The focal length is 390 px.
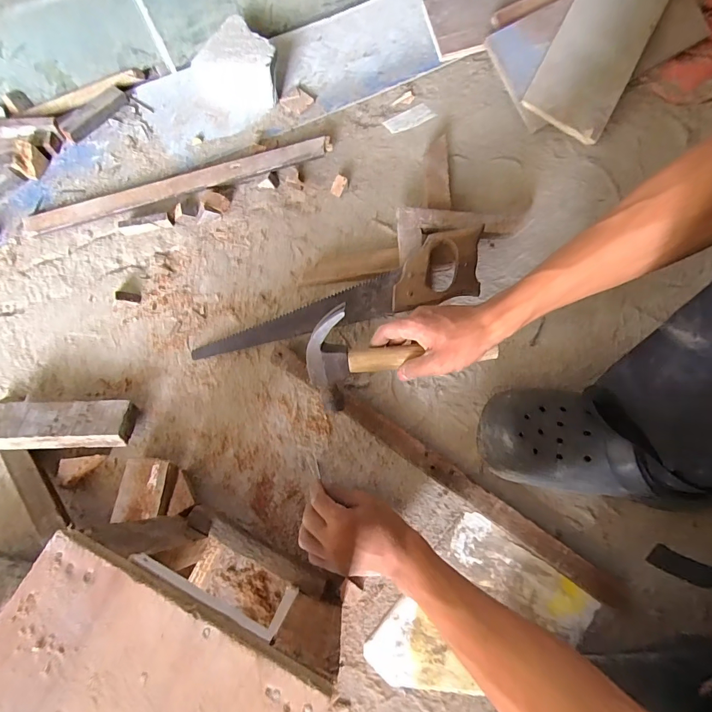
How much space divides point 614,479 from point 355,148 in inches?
24.37

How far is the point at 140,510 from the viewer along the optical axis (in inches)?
17.94

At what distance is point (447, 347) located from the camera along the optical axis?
1.271 feet

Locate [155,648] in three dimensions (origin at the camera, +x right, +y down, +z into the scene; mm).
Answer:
(-132, 192, 253)

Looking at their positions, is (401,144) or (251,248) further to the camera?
(401,144)

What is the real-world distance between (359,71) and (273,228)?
0.36 m

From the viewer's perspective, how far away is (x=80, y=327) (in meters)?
0.57

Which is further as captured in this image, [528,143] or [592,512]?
[528,143]

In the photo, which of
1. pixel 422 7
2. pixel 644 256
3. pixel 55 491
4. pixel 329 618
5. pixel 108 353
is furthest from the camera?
pixel 422 7

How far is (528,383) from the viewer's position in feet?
1.73

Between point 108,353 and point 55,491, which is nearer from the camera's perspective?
point 55,491

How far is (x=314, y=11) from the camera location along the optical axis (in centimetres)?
75.0

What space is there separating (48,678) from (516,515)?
437mm

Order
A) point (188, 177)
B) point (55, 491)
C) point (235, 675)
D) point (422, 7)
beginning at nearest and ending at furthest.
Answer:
1. point (235, 675)
2. point (55, 491)
3. point (188, 177)
4. point (422, 7)

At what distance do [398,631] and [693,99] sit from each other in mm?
999

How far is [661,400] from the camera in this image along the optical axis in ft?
1.06

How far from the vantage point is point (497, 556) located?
1.502 feet

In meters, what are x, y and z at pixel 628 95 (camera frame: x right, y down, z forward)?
(0.484, -0.462, 0.686)

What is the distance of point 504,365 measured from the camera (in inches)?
20.88

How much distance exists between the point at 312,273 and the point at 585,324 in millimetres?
399

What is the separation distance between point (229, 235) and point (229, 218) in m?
0.04

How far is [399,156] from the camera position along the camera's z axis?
0.66 metres

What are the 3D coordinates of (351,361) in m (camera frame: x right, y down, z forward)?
(-0.005, 0.006, 0.437)
